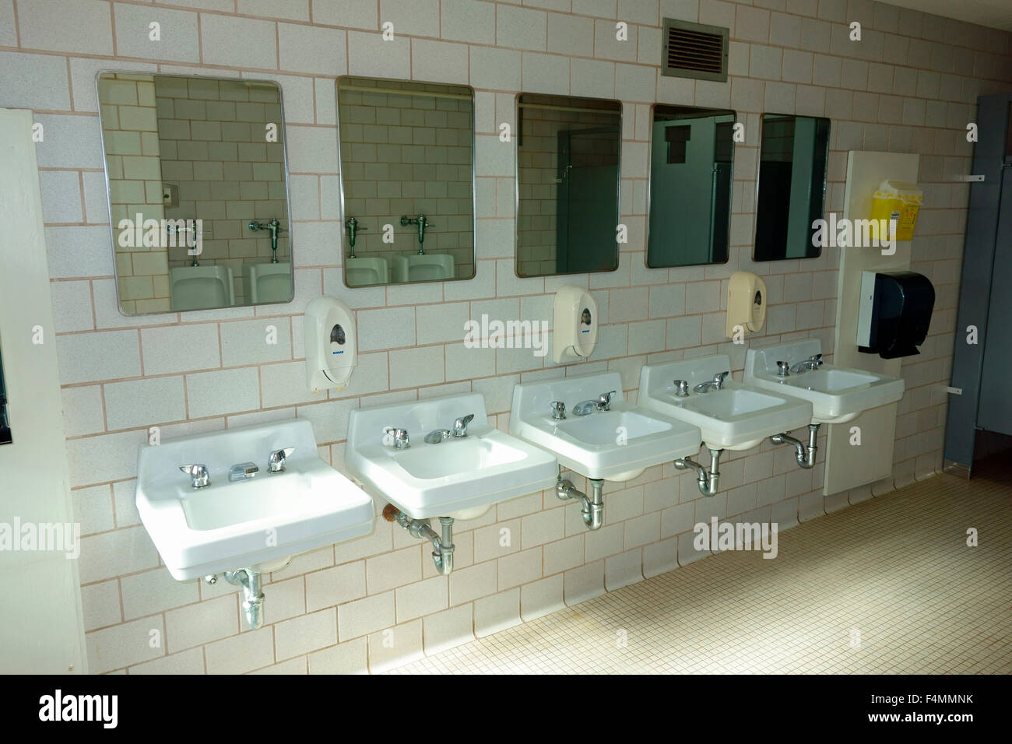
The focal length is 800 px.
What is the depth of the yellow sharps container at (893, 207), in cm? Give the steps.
Opposite edges: (898, 181), (898, 241)
Real size ≈ 29.8 cm
Size in pixels = 241 - 181 = 60 px
Depth = focal length * real size / size in pixels = 800 * 29.8 / 60 = 397.3 cm
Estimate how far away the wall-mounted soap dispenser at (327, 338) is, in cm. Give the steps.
Opposite edges: (327, 296), (334, 389)
Real size ≈ 27.9 cm
Size in pixels = sqrt((334 - 327)^2 + (389 - 296)^2) = 93 px
Depth = focal length * real size / size in pixels = 800 * 27.9 / 93 = 240.0 cm
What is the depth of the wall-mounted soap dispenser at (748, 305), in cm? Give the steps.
Opposite edges: (747, 271), (745, 336)
Real size ≈ 28.3 cm
Size in pixels = sqrt((747 - 745)^2 + (336 - 271)^2) = 65 px
Depth = focal length * real size / size in pixels = 800 * 28.3 / 65 = 348.3 cm
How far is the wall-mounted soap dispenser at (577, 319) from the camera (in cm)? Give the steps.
Opposite edges: (575, 285), (574, 362)
Real size ≈ 28.2 cm
Size in pixels = sqrt((575 - 574)^2 + (362 - 285)^2) = 77 px
Depth = focal length * real size / size in pixels = 800 * 28.2 / 77 = 293.0 cm
